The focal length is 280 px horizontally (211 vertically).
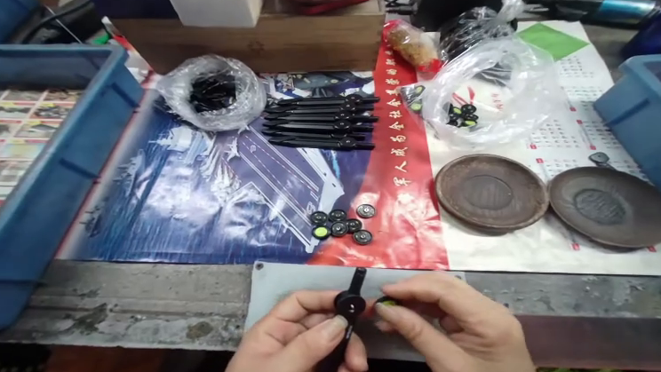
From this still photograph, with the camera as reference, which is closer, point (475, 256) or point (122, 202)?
point (475, 256)

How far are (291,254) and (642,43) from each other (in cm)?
61.5

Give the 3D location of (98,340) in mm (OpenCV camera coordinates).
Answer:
(-210, 186, 247)

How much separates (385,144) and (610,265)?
284mm

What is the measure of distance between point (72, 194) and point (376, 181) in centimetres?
33.8

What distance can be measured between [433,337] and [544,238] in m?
0.20

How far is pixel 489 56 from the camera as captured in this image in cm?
30.5

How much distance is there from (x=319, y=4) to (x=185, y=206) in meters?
0.34

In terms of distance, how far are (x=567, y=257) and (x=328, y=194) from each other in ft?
0.84

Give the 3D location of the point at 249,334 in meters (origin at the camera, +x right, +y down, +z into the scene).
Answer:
(-0.056, 0.137, 0.190)

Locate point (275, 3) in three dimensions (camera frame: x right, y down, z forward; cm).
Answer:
(-6.8, -30.1, 35.9)

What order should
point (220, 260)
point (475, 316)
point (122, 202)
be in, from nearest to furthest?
point (475, 316), point (220, 260), point (122, 202)

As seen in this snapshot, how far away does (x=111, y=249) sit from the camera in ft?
0.95

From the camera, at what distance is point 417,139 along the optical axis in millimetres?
364

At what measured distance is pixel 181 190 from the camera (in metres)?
0.33

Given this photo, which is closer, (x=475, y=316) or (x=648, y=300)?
(x=475, y=316)

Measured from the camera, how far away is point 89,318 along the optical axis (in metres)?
0.26

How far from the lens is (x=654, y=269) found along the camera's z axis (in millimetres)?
273

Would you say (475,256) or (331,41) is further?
(331,41)

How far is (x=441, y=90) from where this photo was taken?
0.31 m

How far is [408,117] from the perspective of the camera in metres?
0.38

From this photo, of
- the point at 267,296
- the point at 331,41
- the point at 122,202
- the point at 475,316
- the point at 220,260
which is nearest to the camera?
the point at 475,316

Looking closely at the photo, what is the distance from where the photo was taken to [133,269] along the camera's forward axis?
28.2cm
